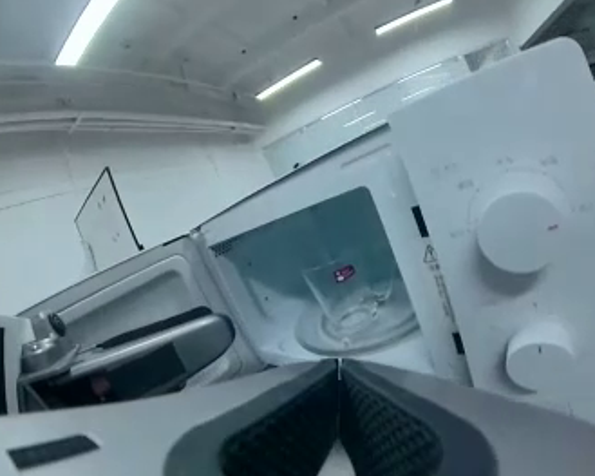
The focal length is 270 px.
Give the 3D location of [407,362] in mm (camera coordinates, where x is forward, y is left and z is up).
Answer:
(247, -108, -127)

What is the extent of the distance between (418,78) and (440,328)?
5364mm

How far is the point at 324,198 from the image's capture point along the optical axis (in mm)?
218

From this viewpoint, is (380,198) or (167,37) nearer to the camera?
(380,198)

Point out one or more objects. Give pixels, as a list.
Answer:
- round glass turntable [364,328]

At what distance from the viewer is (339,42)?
4.557 meters

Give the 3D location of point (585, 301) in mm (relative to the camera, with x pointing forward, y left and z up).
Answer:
(88, -138, -33)

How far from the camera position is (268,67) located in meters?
4.803

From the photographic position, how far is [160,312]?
35.9 centimetres

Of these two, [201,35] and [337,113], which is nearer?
[201,35]

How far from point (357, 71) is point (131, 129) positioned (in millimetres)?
4006

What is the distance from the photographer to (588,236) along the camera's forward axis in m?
0.081

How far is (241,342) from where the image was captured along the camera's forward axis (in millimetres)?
412

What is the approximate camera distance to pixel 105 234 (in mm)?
2031

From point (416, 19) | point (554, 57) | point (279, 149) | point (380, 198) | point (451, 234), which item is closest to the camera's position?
point (554, 57)

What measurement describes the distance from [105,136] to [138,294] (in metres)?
4.042

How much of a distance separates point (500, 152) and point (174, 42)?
4686mm

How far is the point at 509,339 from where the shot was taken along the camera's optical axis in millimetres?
124
